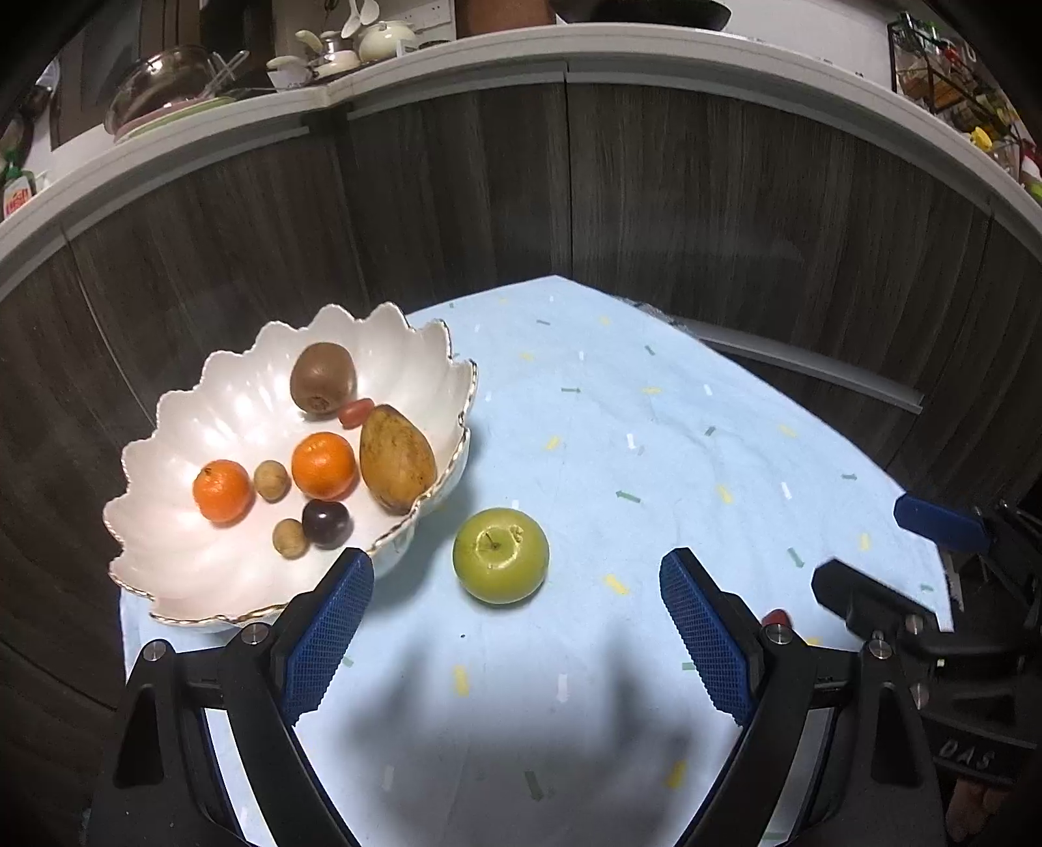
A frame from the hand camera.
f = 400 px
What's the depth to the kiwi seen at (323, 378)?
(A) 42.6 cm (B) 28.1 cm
B

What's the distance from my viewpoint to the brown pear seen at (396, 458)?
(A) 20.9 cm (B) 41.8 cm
A

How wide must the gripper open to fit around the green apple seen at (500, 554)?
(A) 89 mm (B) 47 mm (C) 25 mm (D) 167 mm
B

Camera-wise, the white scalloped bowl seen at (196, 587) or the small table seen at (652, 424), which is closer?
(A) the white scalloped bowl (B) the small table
A

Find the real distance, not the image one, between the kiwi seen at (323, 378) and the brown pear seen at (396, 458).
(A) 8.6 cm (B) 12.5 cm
B

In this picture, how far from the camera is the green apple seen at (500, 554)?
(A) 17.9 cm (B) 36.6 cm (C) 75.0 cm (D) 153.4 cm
A

